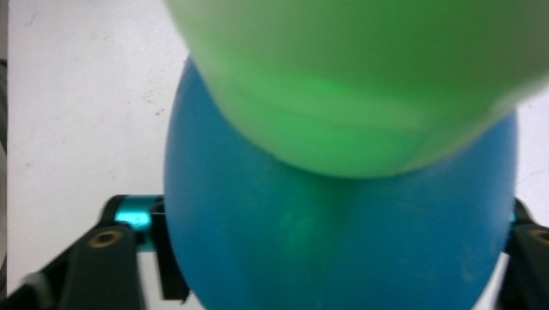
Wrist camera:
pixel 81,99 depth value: 24.7 centimeters
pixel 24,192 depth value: 21.8 centimeters
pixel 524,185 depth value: 19.7 centimeters
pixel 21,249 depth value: 20.2 centimeters
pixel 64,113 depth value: 24.3 centimeters
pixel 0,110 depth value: 29.8 centimeters
